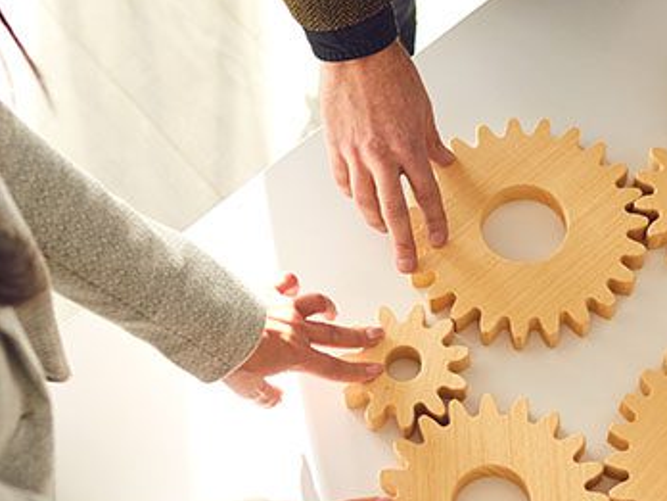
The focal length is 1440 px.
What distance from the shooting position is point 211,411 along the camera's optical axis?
1382 mm

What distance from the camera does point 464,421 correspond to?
1.32m

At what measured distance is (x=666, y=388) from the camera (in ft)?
4.32

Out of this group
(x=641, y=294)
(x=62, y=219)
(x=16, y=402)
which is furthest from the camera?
(x=641, y=294)

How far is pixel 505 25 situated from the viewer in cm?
157

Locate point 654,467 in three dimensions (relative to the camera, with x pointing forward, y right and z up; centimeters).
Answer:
(128, 29, -20)

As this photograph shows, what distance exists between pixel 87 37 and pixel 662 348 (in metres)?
1.66

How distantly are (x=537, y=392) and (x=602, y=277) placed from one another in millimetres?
133

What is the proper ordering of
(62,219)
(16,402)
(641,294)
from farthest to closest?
(641,294) > (62,219) > (16,402)

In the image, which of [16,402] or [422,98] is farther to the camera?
[422,98]

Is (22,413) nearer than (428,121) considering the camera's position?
Yes

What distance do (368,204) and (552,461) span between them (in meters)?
0.32

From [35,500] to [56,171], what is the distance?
32 cm

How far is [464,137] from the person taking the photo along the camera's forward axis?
1.50m

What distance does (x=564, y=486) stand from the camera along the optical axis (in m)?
1.27

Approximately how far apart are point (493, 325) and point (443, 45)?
0.36 metres

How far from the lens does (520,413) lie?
1.31 meters

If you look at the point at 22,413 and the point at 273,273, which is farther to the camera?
the point at 273,273

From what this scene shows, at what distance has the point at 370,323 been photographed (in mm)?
1409

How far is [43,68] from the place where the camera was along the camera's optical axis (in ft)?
8.81

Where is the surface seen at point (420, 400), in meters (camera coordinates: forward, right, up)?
(1.34, 0.08, -0.14)

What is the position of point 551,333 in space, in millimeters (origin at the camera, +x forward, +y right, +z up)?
(1358, 207, -79)

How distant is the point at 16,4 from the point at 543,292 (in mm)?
1699
